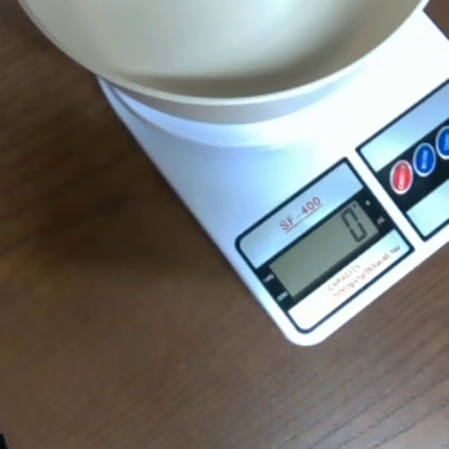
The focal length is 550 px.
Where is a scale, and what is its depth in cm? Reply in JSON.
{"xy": [330, 191], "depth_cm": 26.0}
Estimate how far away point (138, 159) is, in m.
0.283
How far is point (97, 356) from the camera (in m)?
0.267
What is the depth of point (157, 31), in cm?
24.9
